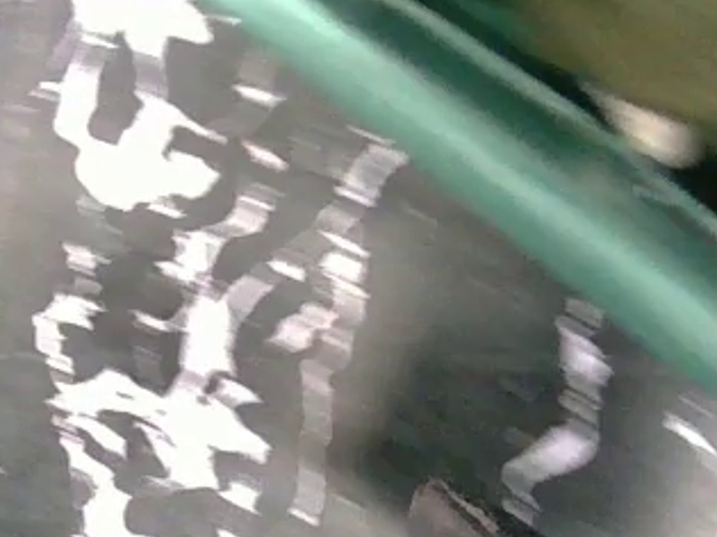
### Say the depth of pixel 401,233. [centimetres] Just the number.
17.9

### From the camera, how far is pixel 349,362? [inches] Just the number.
7.3

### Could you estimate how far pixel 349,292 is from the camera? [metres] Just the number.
0.182

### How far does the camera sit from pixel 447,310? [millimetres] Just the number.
179

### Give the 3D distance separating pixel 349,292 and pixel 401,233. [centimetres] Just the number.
1.4

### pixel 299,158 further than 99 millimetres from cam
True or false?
true

